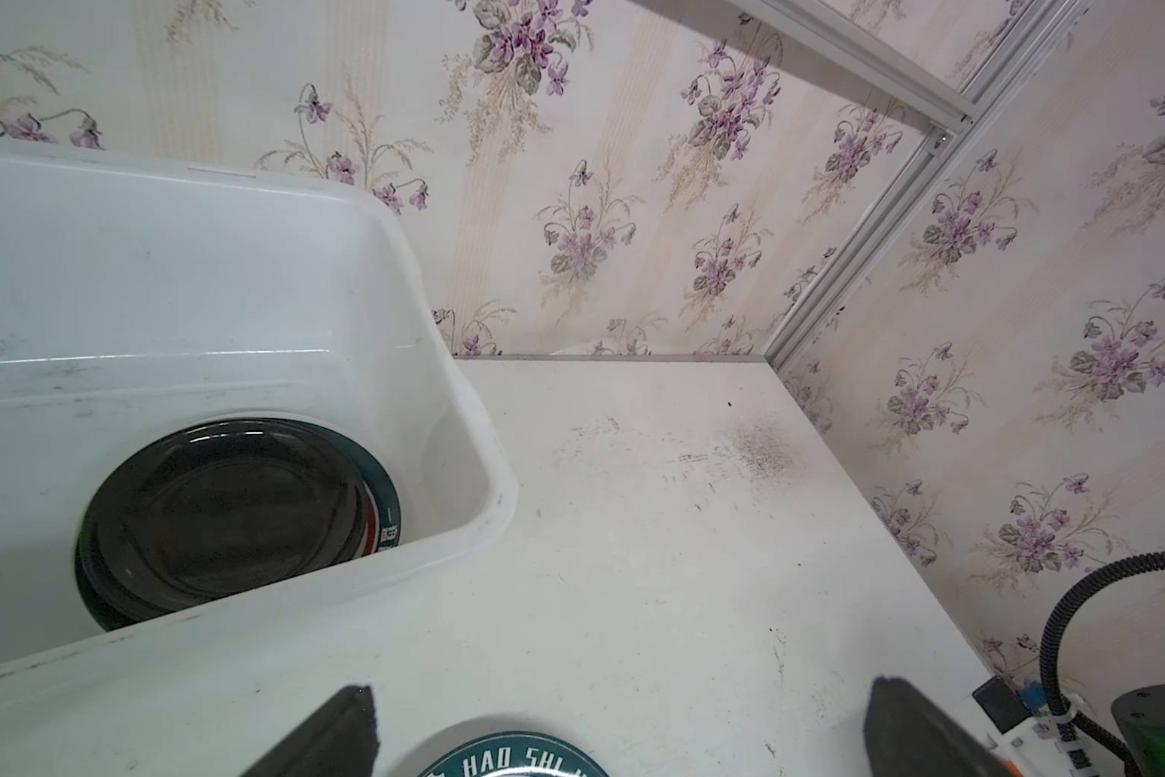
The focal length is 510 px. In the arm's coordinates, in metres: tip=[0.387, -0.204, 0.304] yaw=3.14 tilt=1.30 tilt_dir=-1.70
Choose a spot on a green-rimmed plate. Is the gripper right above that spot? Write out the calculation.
Green-rimmed plate: pixel (386, 524)
Going straight down, the gripper lands: below the picture
Offset right in the picture ≈ -0.080 m
Offset up in the picture ≈ 0.194 m
Picture right, in the arm's axes = (cos(yaw), sin(yaw)) = (cos(3.14), sin(3.14)) = (-1.000, 0.002)
Picture up, in the arm's axes = (-sin(yaw), cos(yaw)) = (-0.002, -1.000)
Move = offset right × picture right + offset up × picture up = -0.080 × (-1.000, 0.002) + 0.194 × (-0.002, -1.000) = (0.080, -0.194) m
Goal = tip + move = (0.387, -0.204) + (0.080, -0.194) = (0.467, -0.398) m
Distance to move = √(0.080² + (-0.194)²) = 0.210 m
Lined up (within 0.02 m)? 0.210 ≥ 0.02, so no
